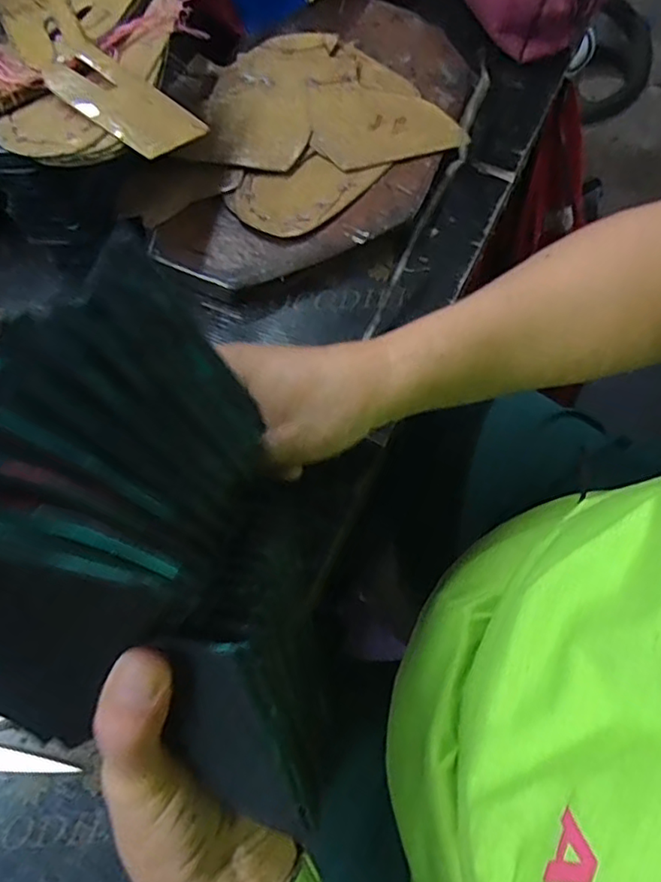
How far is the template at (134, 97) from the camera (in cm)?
30.5
